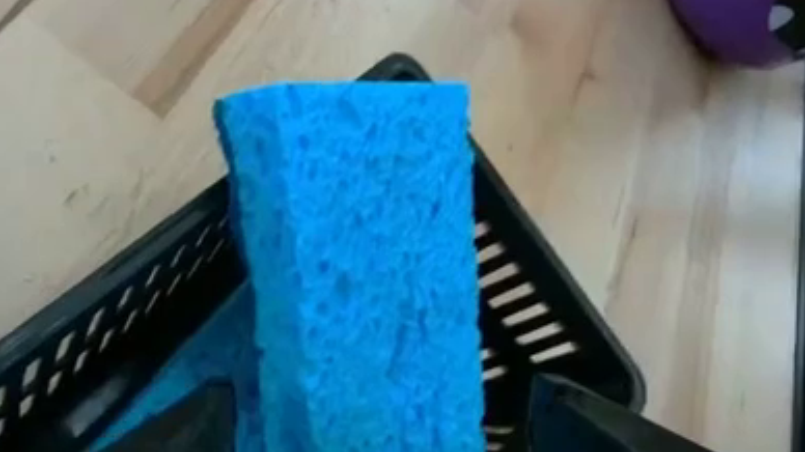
- end effector tip to the blue sponge seen at <353, 322> distance (m): 0.018
